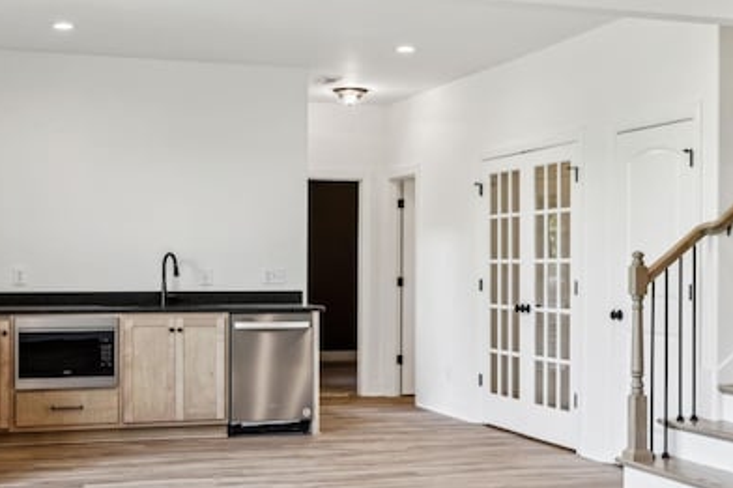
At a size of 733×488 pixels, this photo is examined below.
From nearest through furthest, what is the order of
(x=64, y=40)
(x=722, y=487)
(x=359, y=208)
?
(x=722, y=487)
(x=64, y=40)
(x=359, y=208)

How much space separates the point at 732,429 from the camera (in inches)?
212

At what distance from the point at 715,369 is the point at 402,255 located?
439 centimetres

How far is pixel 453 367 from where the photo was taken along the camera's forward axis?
8.63 meters

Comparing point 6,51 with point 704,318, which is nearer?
point 704,318

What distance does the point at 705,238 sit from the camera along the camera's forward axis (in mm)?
5750

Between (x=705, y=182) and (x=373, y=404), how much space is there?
13.7ft

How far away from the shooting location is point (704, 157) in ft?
19.1

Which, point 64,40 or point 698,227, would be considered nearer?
point 698,227

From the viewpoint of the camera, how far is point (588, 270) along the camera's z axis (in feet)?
22.4

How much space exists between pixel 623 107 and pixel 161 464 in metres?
3.41

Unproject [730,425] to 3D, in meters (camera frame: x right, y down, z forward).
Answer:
(1.79, 0.89, 5.48)

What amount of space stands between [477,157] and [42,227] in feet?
10.4

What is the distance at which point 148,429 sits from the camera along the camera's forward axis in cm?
734

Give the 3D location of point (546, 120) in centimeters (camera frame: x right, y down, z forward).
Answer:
(118, -81, 732)

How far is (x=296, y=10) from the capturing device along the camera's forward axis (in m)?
6.21

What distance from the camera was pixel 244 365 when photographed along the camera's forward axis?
293 inches

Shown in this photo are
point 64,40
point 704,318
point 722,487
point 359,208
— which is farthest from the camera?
point 359,208

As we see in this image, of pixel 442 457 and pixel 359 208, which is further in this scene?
pixel 359 208

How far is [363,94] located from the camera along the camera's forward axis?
881 cm

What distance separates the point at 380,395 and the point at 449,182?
216cm

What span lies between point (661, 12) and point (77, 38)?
4031mm

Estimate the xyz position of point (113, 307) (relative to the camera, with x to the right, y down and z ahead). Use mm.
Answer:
(-1698, 426, 7400)
